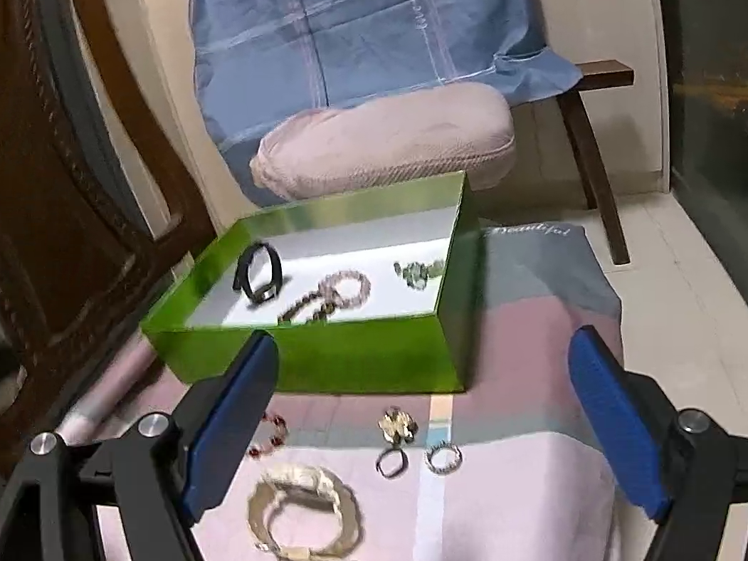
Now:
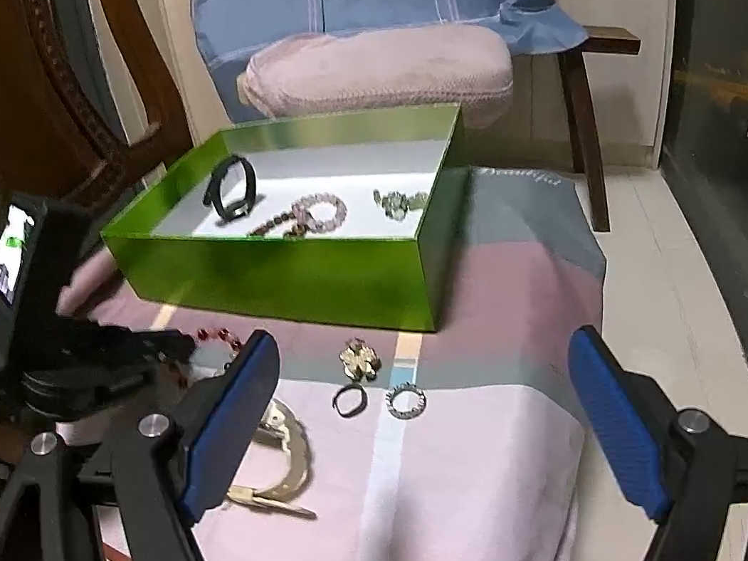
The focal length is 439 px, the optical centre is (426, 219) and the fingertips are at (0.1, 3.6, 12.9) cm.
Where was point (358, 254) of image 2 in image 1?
[384, 330]
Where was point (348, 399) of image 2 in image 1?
[390, 462]
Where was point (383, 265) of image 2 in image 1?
[410, 336]
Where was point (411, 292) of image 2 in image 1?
[438, 358]
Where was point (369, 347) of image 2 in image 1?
[404, 412]
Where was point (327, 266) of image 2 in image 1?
[357, 342]
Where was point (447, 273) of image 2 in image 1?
[470, 335]
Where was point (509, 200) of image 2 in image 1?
[522, 258]
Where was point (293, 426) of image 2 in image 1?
[342, 490]
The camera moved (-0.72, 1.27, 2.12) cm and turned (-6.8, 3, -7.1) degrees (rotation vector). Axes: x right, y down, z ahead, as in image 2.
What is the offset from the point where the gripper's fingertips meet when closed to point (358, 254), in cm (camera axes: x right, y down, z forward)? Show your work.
In image 1: (384, 330)
Lens distortion: too large to triangulate
Depth by eye ~ 24.3 cm
Right of the camera = (x - centre x) * depth / focal length = (358 - 426) * 24.3 / 439 = -3.8 cm
Down from the camera = (y - centre y) * depth / focal length = (254 - 219) * 24.3 / 439 = 1.9 cm
Offset = (right, down, depth) - fingertips = (-3.8, 1.9, 24.3) - (0.1, 3.6, 12.9) = (-3.9, -1.7, 11.4) cm
Between the fingers? no
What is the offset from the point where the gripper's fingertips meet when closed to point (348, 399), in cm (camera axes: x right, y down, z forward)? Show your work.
In image 1: (390, 462)
Lens distortion: too large to triangulate
Depth by eye ~ 23.6 cm
Right of the camera ~ -4.5 cm
Down from the camera ~ 10.5 cm
Offset = (right, down, depth) - fingertips = (-4.5, 10.5, 23.6) - (0.1, 3.6, 12.9) = (-4.6, 6.9, 10.7) cm
Between the fingers? no
